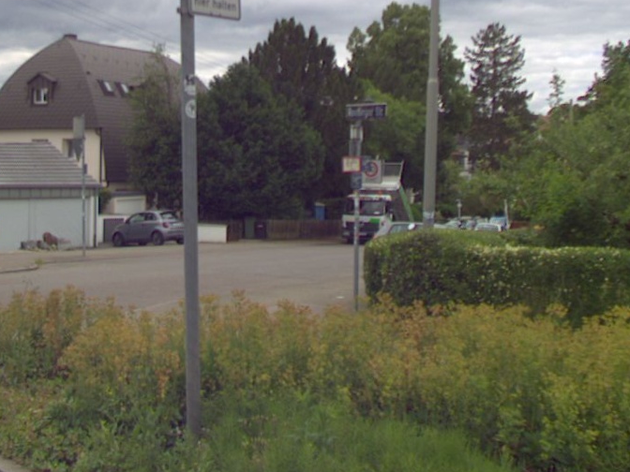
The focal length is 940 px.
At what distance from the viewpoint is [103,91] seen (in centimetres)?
4943

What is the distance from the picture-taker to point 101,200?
42127mm

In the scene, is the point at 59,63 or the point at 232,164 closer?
the point at 232,164

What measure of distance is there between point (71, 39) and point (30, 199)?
1921 centimetres

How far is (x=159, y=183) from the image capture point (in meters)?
45.6

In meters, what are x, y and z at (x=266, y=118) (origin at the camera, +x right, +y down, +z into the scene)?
(-2.39, -5.55, 45.22)

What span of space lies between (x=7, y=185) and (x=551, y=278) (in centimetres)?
2933

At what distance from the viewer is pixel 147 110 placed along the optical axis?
152 feet

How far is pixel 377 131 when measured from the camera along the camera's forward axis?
57.7 meters

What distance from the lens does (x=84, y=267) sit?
24465mm

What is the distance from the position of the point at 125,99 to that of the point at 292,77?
10.3 m

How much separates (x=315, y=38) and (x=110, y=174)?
48.8ft

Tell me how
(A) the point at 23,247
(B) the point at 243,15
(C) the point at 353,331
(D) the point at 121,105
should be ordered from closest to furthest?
(B) the point at 243,15 → (C) the point at 353,331 → (A) the point at 23,247 → (D) the point at 121,105

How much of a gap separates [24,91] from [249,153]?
15.6 metres

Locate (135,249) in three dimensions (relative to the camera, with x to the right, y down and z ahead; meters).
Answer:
(-6.62, 0.52, 33.82)

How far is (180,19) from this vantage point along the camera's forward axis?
483 cm

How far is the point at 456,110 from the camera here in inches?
3172

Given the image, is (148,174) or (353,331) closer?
(353,331)

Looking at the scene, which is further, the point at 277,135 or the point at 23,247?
the point at 277,135

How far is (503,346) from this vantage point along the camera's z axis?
34.3ft

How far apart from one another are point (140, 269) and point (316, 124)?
3143 cm

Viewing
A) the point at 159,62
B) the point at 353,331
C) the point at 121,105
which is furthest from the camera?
the point at 121,105

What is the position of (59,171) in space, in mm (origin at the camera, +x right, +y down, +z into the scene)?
(-11009, -2681, 39153)
